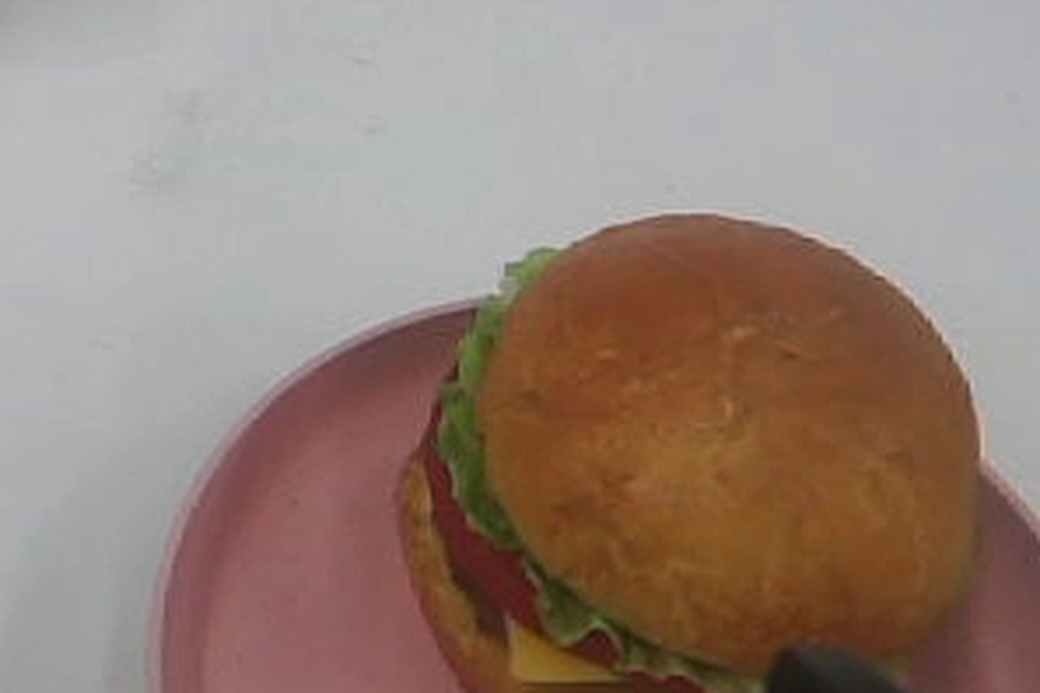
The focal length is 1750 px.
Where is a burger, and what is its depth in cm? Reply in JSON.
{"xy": [695, 463], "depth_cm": 31.5}
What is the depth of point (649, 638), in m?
0.324
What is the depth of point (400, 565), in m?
0.398
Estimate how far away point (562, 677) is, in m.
0.337
